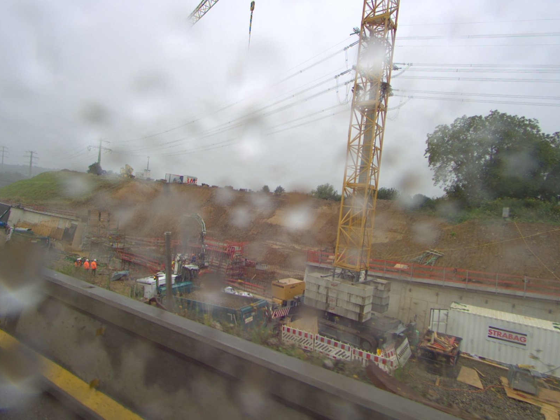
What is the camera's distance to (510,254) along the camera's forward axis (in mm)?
32881

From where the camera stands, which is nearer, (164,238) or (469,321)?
(164,238)

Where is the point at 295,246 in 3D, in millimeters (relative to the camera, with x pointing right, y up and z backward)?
(2527, -5890, -57709)

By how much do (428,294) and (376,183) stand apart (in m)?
13.0

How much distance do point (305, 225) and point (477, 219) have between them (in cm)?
2991

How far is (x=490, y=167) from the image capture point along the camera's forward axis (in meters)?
46.6

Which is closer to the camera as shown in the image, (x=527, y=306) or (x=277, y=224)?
(x=527, y=306)

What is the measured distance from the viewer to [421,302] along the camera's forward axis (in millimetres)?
30071

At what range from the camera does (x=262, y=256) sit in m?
53.8

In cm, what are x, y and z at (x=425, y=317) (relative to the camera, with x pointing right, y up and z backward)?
(1221, -876, -2966)

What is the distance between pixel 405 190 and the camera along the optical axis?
2243 inches

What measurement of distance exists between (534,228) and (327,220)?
31900mm

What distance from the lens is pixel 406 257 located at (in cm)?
3516

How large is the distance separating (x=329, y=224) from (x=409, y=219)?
14.4 metres

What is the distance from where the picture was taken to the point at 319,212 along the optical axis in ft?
213

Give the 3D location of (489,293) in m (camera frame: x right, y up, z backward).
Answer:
(16.38, -6.37, -27.98)

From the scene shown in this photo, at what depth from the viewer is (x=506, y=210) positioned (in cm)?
3842

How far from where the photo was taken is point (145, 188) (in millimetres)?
2613

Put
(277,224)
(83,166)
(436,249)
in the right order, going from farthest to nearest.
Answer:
1. (277,224)
2. (436,249)
3. (83,166)

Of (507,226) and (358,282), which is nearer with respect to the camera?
(358,282)

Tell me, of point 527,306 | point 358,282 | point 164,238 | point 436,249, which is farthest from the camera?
point 436,249

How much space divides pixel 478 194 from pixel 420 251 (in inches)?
801

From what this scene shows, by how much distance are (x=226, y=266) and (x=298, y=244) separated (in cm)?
2014
